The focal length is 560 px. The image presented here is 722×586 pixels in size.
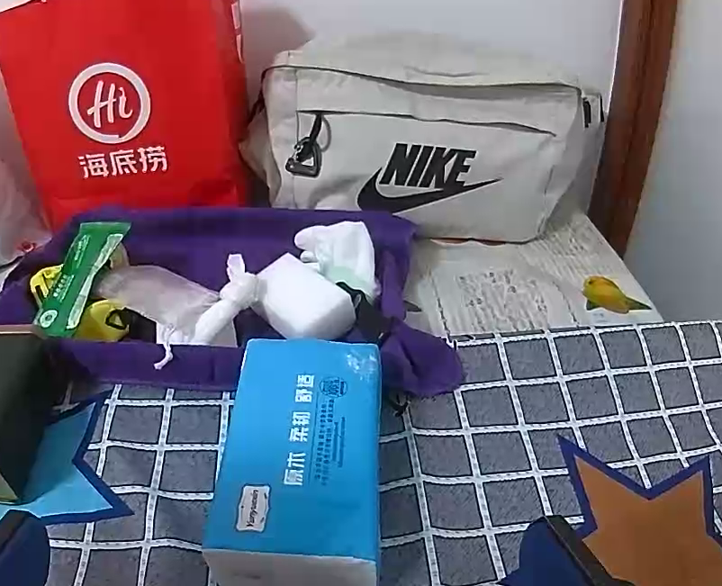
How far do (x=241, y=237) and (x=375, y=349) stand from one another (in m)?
0.25

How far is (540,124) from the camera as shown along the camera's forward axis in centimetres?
54.4

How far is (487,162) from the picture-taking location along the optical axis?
0.54m

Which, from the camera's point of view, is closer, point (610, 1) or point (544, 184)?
point (544, 184)

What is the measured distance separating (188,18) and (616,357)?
1.530ft

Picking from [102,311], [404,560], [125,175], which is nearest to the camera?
[404,560]

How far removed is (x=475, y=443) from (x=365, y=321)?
12.4cm

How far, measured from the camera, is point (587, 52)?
65.5 centimetres

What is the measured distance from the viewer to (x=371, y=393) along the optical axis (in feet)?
1.08

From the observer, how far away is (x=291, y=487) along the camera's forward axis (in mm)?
270

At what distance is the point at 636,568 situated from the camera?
287mm

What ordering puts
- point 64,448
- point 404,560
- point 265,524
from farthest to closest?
point 64,448
point 404,560
point 265,524

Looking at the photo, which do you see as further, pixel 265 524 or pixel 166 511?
pixel 166 511

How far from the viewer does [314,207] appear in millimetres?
554

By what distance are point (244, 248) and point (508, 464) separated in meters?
0.33

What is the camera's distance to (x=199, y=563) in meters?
0.29

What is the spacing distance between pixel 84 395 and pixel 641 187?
2.413 ft

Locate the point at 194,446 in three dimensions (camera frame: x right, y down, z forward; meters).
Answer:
(-0.113, 0.105, 0.359)

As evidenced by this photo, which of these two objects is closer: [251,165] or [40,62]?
[40,62]

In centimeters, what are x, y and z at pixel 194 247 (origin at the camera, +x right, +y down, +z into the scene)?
(-16.7, -4.8, 54.2)

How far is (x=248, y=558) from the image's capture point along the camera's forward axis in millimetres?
246

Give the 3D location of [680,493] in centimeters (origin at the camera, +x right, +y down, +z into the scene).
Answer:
(23.6, 13.4, 33.4)

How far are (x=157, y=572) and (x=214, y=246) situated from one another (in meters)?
0.34
